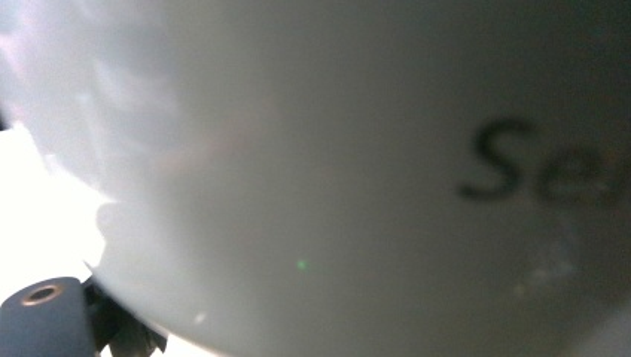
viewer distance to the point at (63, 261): 0.223 metres.
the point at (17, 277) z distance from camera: 0.208 metres.
